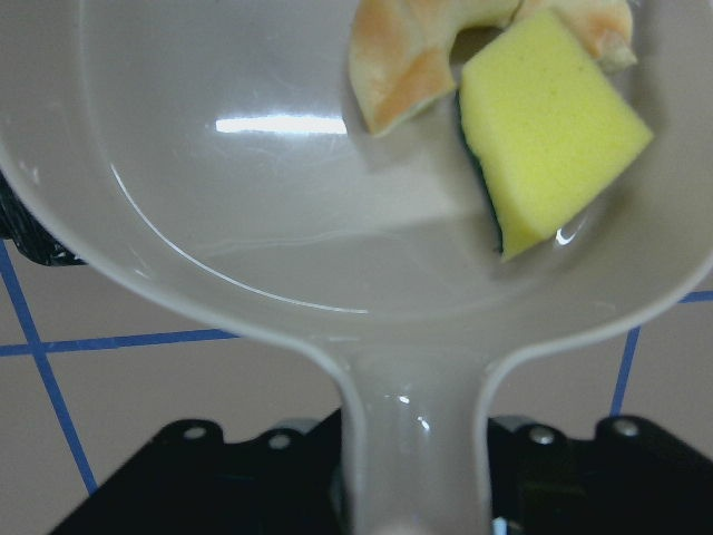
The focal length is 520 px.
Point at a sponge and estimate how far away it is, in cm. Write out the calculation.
Position in the image: (550, 130)
Edge pixels: (469, 61), (585, 205)
Size in pixels = sqrt((585 - 469)**2 + (205 - 61)**2) = 185 px
Physical size ~ 6.4 cm
Distance from the camera = focal length * physical size / size in pixels = 520 * 6.4 / 185 = 18.0 cm
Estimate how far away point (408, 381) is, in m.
0.116
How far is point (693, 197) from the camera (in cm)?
17.6
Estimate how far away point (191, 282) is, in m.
0.165
